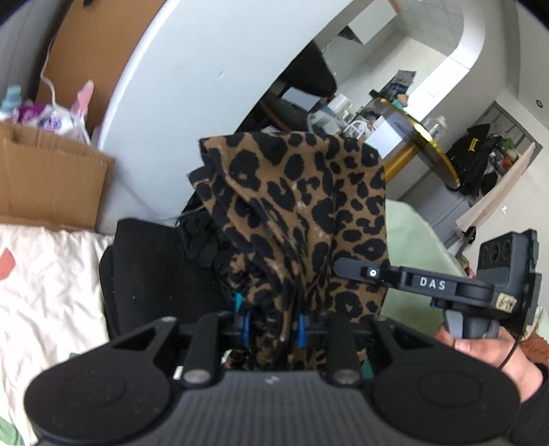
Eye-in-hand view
Question: How far from the spot at (230, 117) is the spot at (138, 298), in mm? Answer in a sentence.
Answer: That's roughly 387 millimetres.

Question: Is the spot at (348, 365) less than 50 millimetres away from where the picture was taken? Return a boolean.
Answer: False

Question: Find the depth of the spot at (434, 220). Use mm. Tell me briefly.
Answer: Maybe 2357 millimetres.

Question: camera distance: the spot at (129, 203) less than the spot at (138, 298)? Return a boolean.
Answer: False

Question: For the spot at (356, 95) and the spot at (237, 329), which is farther from the camera? Answer in a sentence.
Answer: The spot at (356, 95) lies farther out.

Question: How long would a straight line from the spot at (348, 365) to the spot at (129, 203) be, in mm? Tell me briefly.
Answer: ~559 millimetres

